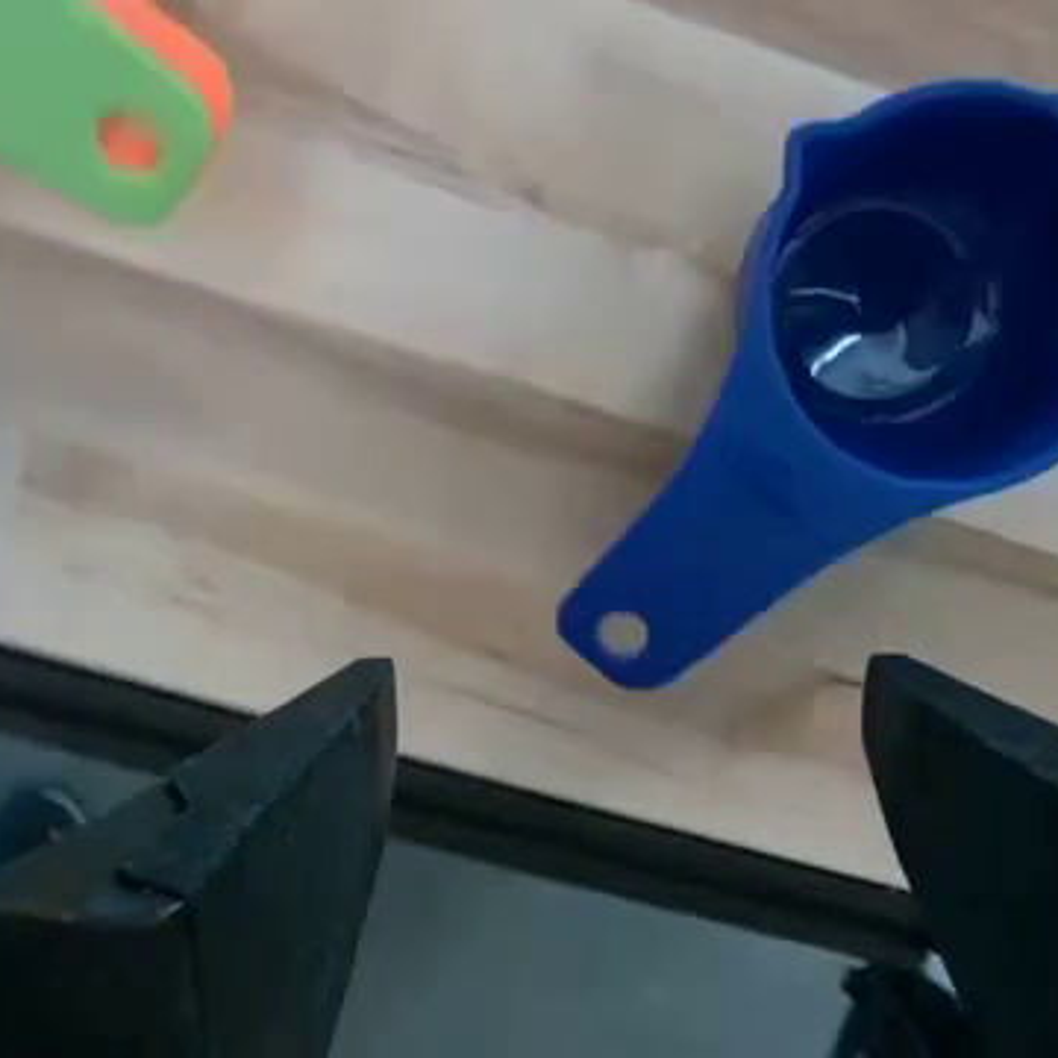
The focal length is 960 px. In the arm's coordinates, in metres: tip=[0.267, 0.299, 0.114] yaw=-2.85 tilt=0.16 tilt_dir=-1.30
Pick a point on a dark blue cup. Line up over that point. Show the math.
Dark blue cup: at (950, 295)
Going straight down, the gripper lands at: (594, 509)
Offset right in the image ≈ 0.081 m
Offset up in the image ≈ 0.051 m
Image right, in the arm's axes = (cos(yaw), sin(yaw)) = (cos(-2.85), sin(-2.85)) = (-0.958, -0.287)
Image up, in the arm's axes = (-sin(yaw), cos(yaw)) = (0.287, -0.958)
Move = offset right × image right + offset up × image up = 0.081 × (-0.958, -0.287) + 0.051 × (0.287, -0.958) = (-0.063, -0.072) m
Target = tip + move = (0.267, 0.299) + (-0.063, -0.072) = (0.204, 0.227) m
Length of the move = √((-0.063)² + (-0.072)²) = 0.096 m
Lined up to begin with (within 0.02 m)? 0.096 ≥ 0.02, so no
